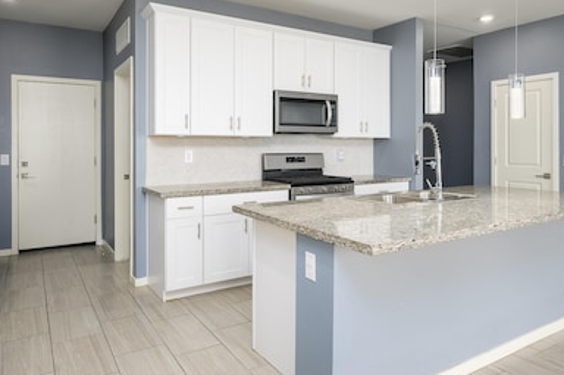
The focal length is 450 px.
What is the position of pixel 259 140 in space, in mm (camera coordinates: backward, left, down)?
(-4644, 226, -499)

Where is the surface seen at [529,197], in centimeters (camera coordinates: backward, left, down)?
(-280, -160, 6)

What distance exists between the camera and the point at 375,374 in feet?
6.88

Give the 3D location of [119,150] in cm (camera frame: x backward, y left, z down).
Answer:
(-506, 178, -42)

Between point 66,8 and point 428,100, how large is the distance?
394 centimetres

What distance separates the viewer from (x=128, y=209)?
5056 millimetres

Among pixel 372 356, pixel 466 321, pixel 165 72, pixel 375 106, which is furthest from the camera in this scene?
pixel 375 106

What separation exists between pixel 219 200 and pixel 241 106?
93 cm

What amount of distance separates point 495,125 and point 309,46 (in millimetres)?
2557

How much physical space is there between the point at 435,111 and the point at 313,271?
1.25m

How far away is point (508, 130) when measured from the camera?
203 inches

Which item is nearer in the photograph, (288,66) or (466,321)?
(466,321)

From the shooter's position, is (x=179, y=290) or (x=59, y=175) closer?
(x=179, y=290)

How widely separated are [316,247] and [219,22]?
2.72 metres

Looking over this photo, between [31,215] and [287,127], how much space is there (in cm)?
325

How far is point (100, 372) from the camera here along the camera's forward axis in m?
2.61

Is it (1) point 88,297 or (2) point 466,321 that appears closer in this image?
(2) point 466,321

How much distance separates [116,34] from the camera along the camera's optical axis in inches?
187

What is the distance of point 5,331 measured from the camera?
318 centimetres

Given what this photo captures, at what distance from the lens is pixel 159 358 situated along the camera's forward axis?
2.77 meters

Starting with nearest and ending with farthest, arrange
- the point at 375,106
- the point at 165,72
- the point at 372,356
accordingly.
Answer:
the point at 372,356, the point at 165,72, the point at 375,106

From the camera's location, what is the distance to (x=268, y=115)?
432 centimetres

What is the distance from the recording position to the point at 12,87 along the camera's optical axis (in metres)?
5.17
